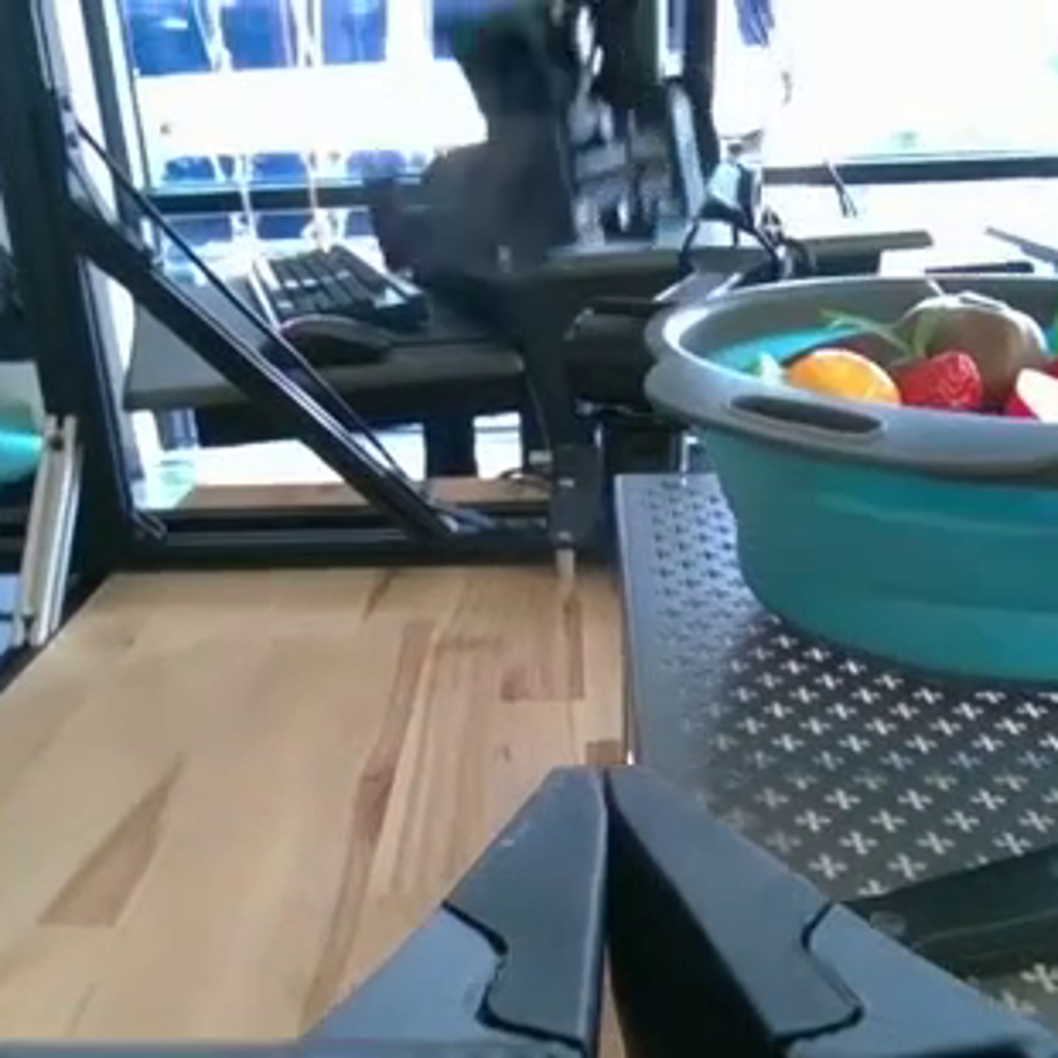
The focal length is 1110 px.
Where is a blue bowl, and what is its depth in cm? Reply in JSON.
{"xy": [984, 547], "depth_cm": 24.1}
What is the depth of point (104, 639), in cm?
64.4
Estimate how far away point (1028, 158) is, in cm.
322.8
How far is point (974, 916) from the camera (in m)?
0.188
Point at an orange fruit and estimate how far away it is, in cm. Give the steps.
Position in the image: (834, 373)
Opposite edges: (794, 364), (891, 383)
Span in pixels = sqrt((891 - 794)^2 + (383 - 364)^2) = 99 px
Physical span: about 2.2 cm
Distance from the camera = focal length * physical span / span in pixels = 1110 * 2.2 / 99 = 24.7 cm
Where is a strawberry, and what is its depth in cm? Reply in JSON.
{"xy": [940, 380], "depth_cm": 26.2}
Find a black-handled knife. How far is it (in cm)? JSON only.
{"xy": [1008, 916], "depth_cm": 18.8}
